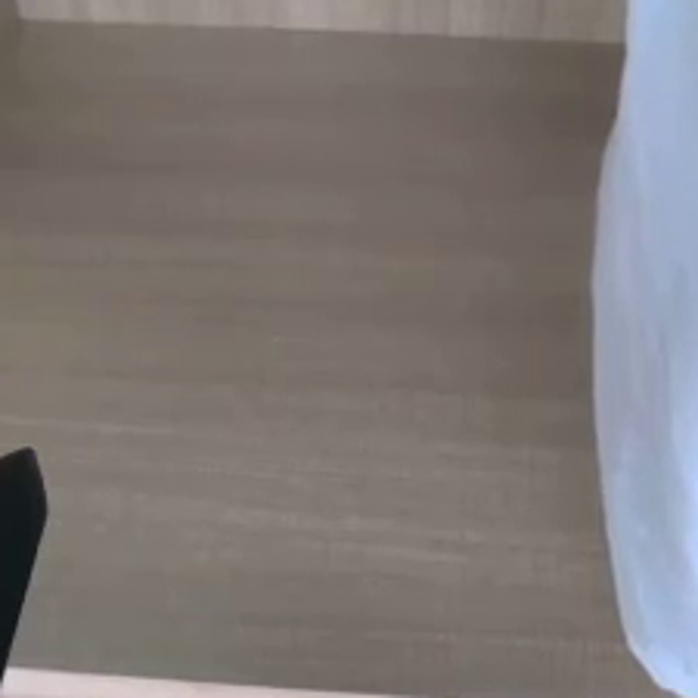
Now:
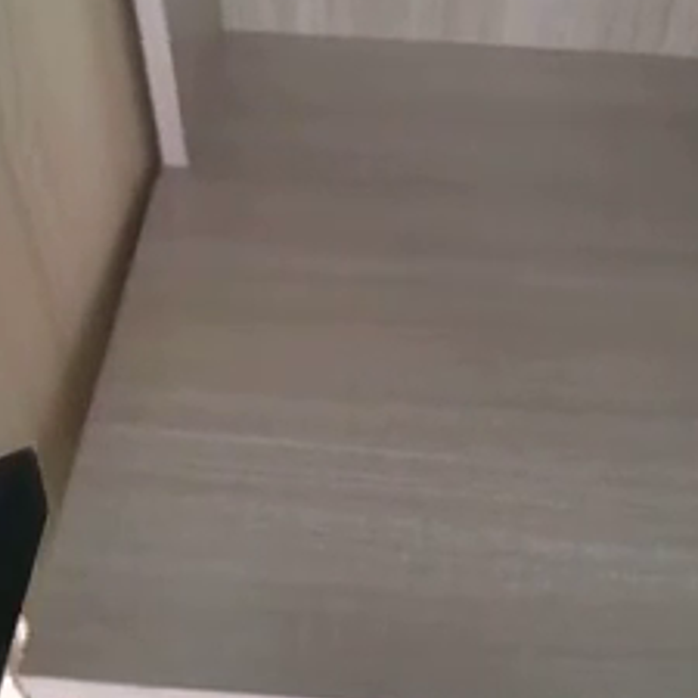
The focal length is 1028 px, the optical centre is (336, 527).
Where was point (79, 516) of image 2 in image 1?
out of view
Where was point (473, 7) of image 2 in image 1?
out of view
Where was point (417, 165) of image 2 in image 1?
[188, 149]
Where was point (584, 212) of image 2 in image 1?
[346, 191]
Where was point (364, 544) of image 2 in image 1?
[65, 516]
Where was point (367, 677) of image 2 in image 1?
[43, 643]
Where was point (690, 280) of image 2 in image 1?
[438, 256]
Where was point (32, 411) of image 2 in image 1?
out of view
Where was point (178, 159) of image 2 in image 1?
out of view
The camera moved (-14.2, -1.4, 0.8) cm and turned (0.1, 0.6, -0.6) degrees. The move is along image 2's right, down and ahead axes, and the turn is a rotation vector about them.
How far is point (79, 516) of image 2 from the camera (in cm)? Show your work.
Match in image 1: out of view, so can't triangulate
Estimated depth ≈ 46.5 cm
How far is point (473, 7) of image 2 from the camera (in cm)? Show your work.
Match in image 1: out of view, so can't triangulate
Estimated depth ≈ 65.6 cm
